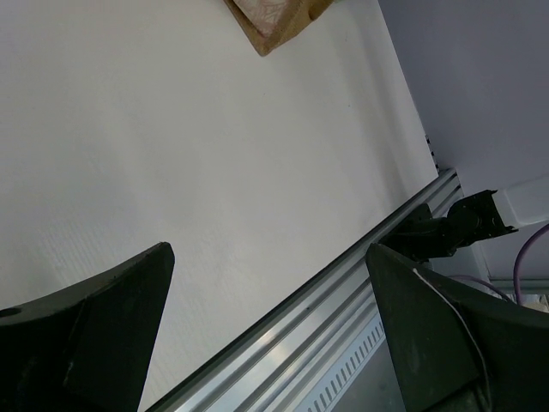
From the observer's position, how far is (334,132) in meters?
0.483

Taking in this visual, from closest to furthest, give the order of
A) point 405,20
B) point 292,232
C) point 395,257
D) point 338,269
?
point 395,257 < point 292,232 < point 338,269 < point 405,20

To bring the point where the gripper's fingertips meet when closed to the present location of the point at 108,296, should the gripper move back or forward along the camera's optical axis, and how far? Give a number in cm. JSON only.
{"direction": "back", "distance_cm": 5.9}

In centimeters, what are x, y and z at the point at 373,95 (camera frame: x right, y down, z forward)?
(17.0, -19.7, 57.9)

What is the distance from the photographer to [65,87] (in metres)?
0.259

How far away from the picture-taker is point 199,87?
1.121 ft

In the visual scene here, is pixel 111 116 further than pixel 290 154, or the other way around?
pixel 290 154

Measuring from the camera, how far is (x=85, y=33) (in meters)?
0.276

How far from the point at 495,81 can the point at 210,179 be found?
63.6 centimetres

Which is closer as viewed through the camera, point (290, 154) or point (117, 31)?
point (117, 31)

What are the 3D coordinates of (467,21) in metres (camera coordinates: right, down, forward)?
(0.375, -0.369, 0.648)

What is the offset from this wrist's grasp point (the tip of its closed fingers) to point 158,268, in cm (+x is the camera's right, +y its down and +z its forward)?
(-4.4, 0.4, -2.0)

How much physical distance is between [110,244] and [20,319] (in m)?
0.210

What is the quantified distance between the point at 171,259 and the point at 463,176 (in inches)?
30.80

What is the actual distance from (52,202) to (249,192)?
7.10 inches

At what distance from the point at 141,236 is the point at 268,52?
0.279 m

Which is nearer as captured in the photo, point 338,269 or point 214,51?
point 214,51

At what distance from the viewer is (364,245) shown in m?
0.483

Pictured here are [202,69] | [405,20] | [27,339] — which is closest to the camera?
[27,339]

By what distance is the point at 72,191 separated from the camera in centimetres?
24.9

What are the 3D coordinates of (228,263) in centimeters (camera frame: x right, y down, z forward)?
(-4.6, 5.3, 32.8)

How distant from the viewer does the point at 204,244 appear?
31.5cm

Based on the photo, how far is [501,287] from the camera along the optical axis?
0.770m

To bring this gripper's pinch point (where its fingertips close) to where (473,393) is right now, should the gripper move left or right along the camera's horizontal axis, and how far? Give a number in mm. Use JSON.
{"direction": "right", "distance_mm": 46}

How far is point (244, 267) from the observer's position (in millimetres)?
341

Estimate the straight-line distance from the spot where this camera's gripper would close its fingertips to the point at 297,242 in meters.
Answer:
0.249

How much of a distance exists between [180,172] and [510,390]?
0.952ft
